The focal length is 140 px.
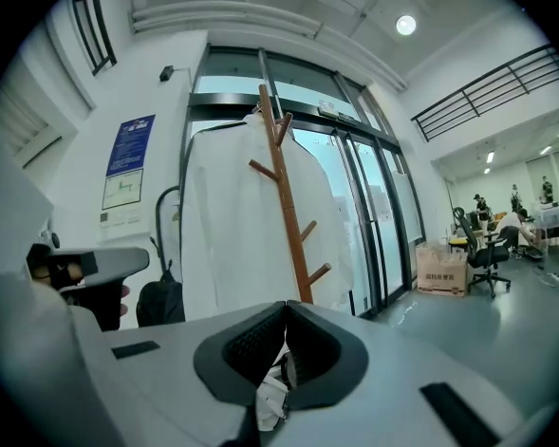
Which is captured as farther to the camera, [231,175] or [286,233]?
[286,233]

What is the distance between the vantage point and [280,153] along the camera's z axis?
0.378 m

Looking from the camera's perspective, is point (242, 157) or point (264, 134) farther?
point (264, 134)

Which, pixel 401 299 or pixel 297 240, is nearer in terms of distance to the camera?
pixel 297 240

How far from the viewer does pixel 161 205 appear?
0.662 m

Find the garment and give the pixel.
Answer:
[232,220]

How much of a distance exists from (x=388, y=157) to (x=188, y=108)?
301.4 cm

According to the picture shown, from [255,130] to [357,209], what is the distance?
145.7cm

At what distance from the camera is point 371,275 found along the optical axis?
1.403m

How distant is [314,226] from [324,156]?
1368 millimetres

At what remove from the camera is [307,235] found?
1.309ft

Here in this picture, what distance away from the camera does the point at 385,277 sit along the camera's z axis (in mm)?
1430

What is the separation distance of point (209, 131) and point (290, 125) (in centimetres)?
139.9

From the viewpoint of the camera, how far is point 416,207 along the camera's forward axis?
2.081m

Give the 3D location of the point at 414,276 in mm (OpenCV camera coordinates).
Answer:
(2201, 866, 1696)

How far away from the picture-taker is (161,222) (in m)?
0.655

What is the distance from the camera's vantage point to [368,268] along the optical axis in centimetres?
142.3

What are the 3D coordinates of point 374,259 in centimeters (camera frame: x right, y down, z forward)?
(110.3, 41.8, 143.8)
